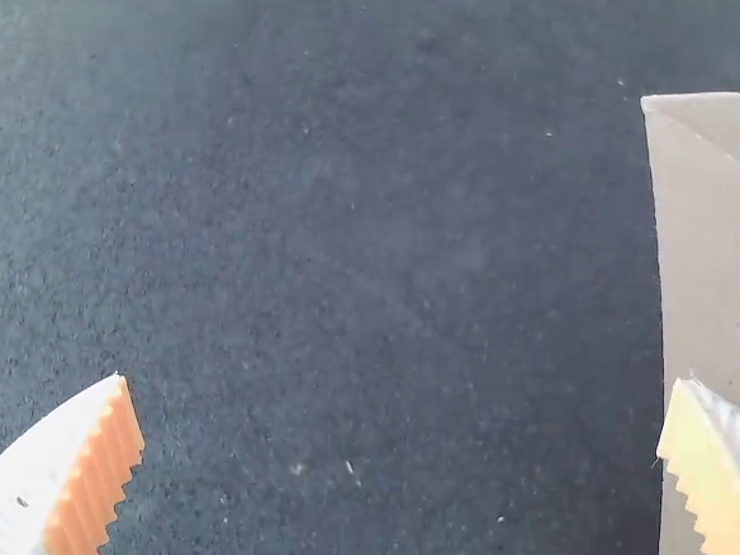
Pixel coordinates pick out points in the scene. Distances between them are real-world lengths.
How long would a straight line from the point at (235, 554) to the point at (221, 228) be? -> As the crow flies, the point at (235, 554) to the point at (221, 228) is 142 mm.
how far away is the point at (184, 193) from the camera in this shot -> The range from the camera to the point at (184, 193) is 315 mm.
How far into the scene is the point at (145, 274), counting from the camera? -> The point at (145, 274) appears at a camera distance of 297 mm.
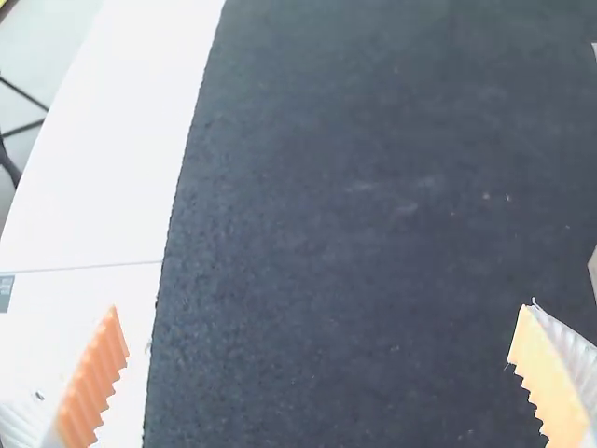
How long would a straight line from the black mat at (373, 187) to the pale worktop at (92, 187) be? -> As the crow flies, the black mat at (373, 187) to the pale worktop at (92, 187) is 312 mm.
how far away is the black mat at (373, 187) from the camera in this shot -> The range from the camera to the black mat at (373, 187) is 448 mm.
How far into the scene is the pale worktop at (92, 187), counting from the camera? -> The pale worktop at (92, 187) appears at a camera distance of 525 mm.
